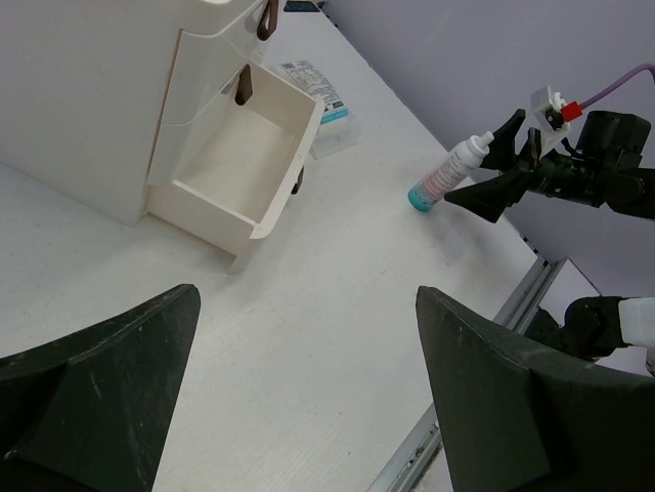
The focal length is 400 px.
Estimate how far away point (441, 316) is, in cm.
12.0
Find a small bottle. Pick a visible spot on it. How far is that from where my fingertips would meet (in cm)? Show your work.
Where the fingertips would meet: pixel (305, 295), depth ≈ 14.9 cm
Small bottle: pixel (465, 158), depth ≈ 56.1 cm
Forward = object depth − fingertip depth = 56.1 − 14.9 = 41.2 cm
Right of the fingertips ≈ 20.9 cm
Down from the fingertips ≈ -14.5 cm
Distance = √(forward² + right² + down²) = √(41.2² + 20.9² + (-14.5)²) = 48.4 cm
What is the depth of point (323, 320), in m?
0.461
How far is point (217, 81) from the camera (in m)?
0.315
